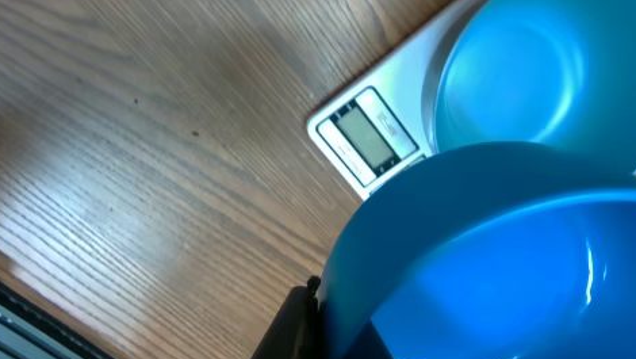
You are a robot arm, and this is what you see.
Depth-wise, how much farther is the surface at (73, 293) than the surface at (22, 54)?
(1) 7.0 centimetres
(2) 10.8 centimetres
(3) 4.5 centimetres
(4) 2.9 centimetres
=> 1
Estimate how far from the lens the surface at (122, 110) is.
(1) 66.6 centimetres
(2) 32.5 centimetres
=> 2
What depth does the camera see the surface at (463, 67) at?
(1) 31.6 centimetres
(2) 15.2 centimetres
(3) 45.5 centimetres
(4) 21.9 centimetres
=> 1
